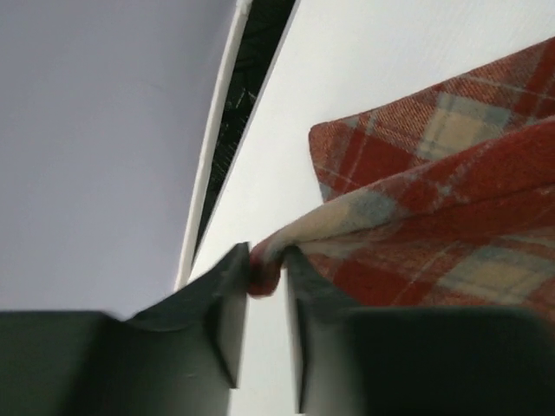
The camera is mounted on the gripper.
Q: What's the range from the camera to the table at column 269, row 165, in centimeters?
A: roughly 32.1 centimeters
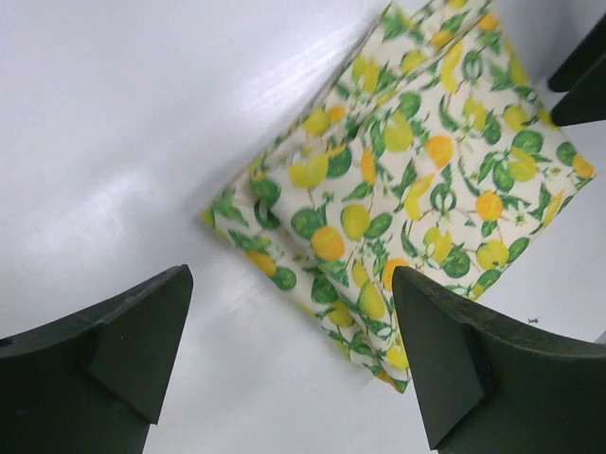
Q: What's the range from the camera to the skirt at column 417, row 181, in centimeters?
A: roughly 23.5 centimeters
